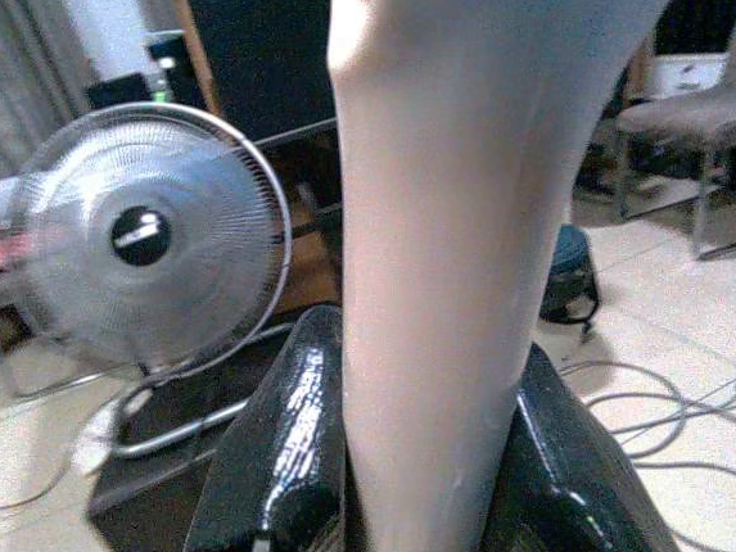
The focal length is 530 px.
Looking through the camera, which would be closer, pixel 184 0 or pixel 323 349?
pixel 323 349

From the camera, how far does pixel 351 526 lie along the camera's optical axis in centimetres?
7.0

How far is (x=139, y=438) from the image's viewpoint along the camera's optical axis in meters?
0.83

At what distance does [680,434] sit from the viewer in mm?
996

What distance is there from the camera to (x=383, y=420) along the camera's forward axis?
2.41 inches

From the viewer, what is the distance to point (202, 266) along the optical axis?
0.80 metres

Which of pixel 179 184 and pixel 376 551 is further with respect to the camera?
pixel 179 184

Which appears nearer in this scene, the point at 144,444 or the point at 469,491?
the point at 469,491

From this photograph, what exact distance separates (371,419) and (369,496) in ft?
0.04

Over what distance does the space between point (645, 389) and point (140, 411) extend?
1.00 metres

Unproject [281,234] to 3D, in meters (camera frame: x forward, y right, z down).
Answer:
(0.837, -0.137, -0.066)

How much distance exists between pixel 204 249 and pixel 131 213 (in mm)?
118

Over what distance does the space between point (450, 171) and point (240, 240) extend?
779 mm

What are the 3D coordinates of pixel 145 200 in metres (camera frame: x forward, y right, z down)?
(0.782, -0.333, -0.112)

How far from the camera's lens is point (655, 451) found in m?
0.97

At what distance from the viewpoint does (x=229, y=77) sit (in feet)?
3.08

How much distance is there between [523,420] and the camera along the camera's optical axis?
0.209ft

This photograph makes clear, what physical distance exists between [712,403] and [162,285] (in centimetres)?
105.0

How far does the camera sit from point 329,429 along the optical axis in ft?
0.20

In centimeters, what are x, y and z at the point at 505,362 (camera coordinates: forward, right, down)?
(5.8, 1.5, 1.0)
